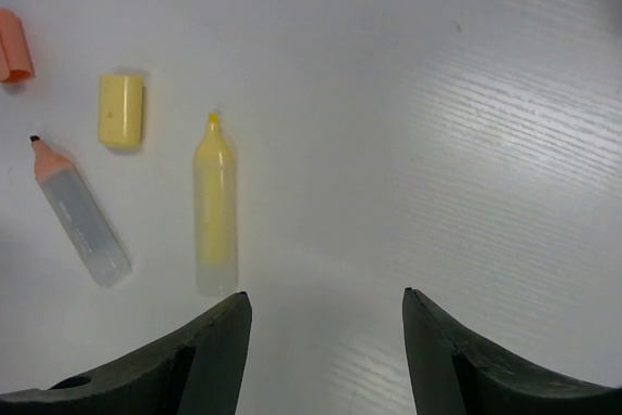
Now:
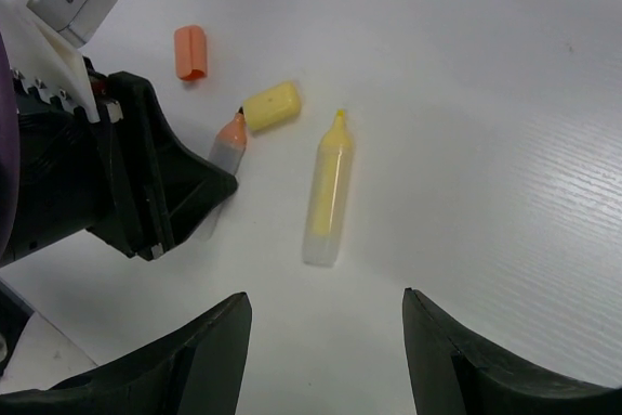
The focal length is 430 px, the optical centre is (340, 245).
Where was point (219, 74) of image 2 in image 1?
[48, 72]
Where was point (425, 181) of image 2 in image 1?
[322, 188]
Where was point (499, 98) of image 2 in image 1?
[389, 87]
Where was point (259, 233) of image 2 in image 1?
[142, 266]
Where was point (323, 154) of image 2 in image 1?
[201, 169]
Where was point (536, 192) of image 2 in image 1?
[438, 190]
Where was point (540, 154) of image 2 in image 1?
[439, 148]
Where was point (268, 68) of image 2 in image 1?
[114, 64]
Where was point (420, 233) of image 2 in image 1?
[324, 247]
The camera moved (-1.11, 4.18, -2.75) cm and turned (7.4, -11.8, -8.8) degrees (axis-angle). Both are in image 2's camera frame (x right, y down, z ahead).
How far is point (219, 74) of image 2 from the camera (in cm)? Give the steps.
Same point in image 1: (48, 72)
Lens distortion: small
Corrected for the turn = (48, 72) rotated by (-7.4, 11.8, 8.8) degrees = (193, 117)
Shift in y = 117 − 74 = 43 px
Pixels from centre = 117 − 245 = -128 px
Depth = (focal length × move down − pixels from centre × move ahead) ÷ shift = (430 × 4.18 − (-128) × (-2.75)) ÷ 43 = (1797.4 − 352) ÷ 43 = 1445.4 ÷ 43 = 33.6 cm
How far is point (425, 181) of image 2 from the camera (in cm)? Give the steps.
Same point in image 1: (322, 188)
Lens distortion: small
Corrected for the turn = (322, 188) rotated by (-7.4, 11.8, 8.8) degrees = (416, 248)
Shift in y = 248 − 181 = 67 px
Pixels from centre = 248 − 245 = 3 px
Depth = (focal length × move down − pixels from centre × move ahead) ÷ shift = (430 × 4.18 − 3 × (-2.75)) ÷ 67 = (1797.4 − (-8.25)) ÷ 67 = 1805.65 ÷ 67 = 27.0 cm
